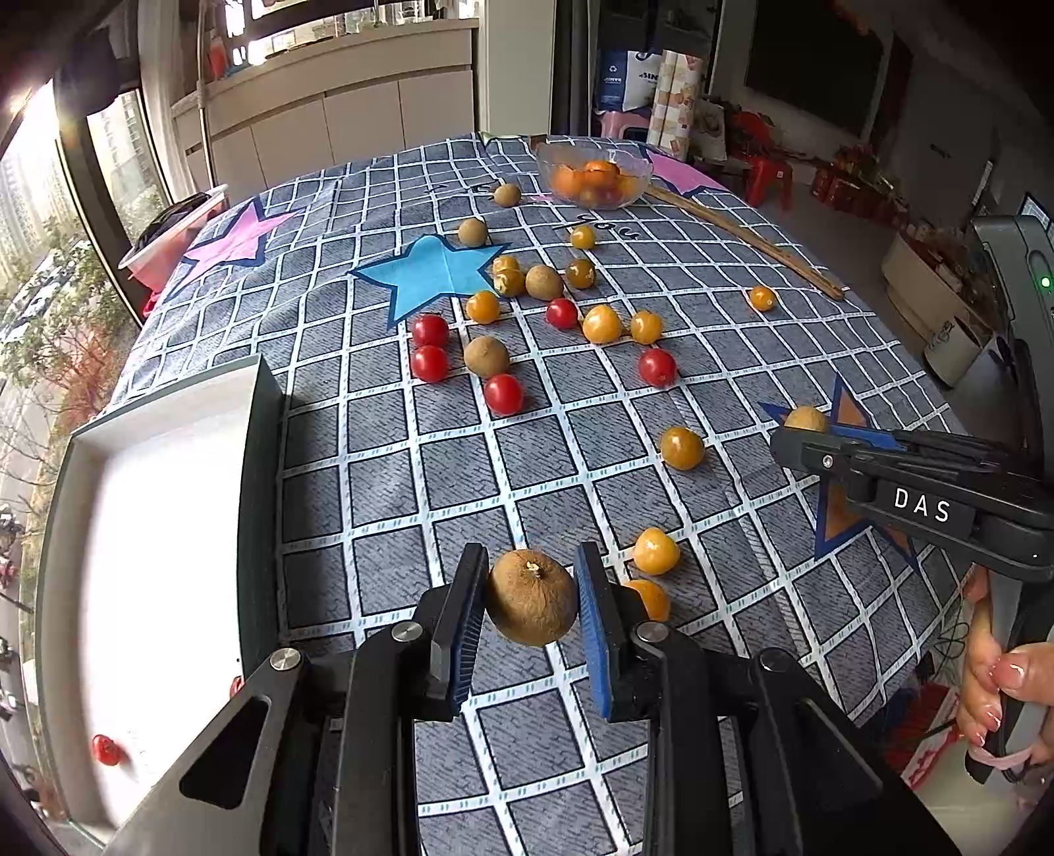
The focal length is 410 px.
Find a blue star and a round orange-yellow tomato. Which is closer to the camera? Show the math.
Blue star: pixel (429, 272), depth ~ 29.1 cm
Round orange-yellow tomato: pixel (657, 551), depth ~ 16.0 cm
Depths: 16.0 < 29.1
Closer to the camera: round orange-yellow tomato
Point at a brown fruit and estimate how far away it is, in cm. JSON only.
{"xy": [532, 598], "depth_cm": 9.8}
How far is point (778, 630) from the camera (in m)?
0.151
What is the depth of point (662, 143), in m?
1.294
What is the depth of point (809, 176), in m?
2.091
